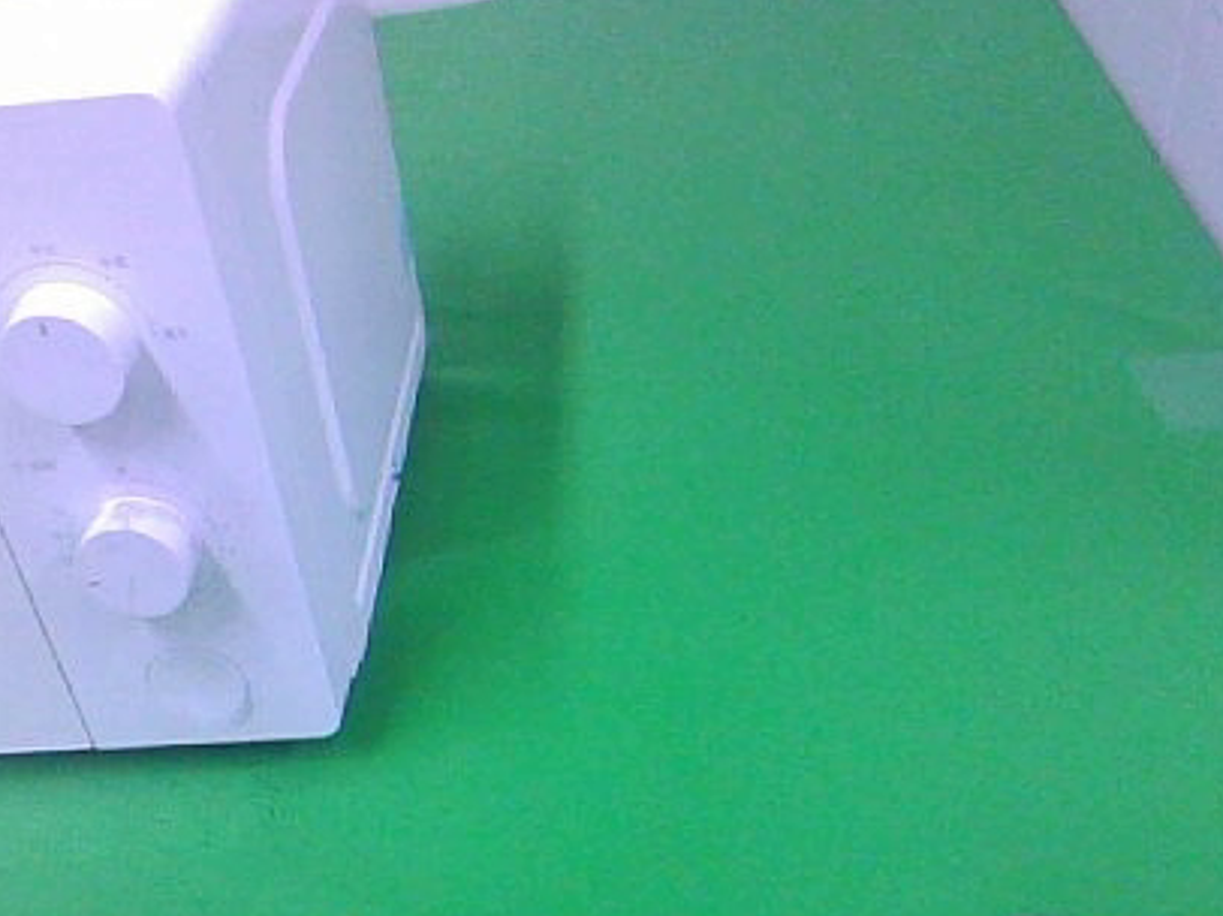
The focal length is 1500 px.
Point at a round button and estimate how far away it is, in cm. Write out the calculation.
Position in the image: (70, 345)
Opposite edges: (37, 410), (97, 289)
Apparent size = √((97 − 37)² + (410 − 289)²) = 135 px
Actual size ≈ 4.0 cm
Depth = focal length × actual size / apparent size = 1500 × 4.0 / 135 = 44.4 cm
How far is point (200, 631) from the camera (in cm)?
51.0
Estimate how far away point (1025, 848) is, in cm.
50.4
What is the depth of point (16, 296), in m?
0.43
